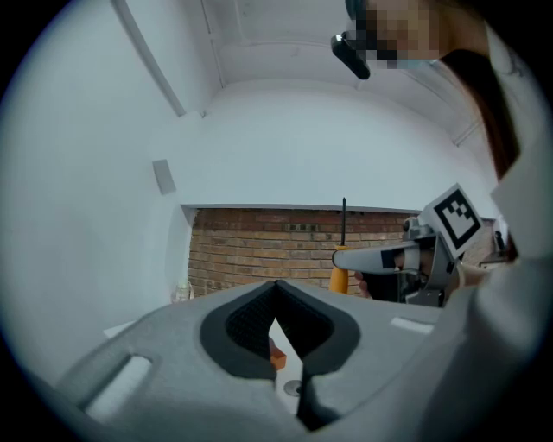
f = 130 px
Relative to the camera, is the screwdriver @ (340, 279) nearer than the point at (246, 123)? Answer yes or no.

Yes.

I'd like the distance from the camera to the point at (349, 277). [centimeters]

The depth is 75.0cm.

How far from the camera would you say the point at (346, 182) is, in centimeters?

The camera is 75.1cm from the point at (346, 182).

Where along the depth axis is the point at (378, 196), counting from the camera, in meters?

0.720m.

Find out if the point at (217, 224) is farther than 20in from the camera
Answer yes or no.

Yes.

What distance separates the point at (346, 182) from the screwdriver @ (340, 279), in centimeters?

~75.4cm

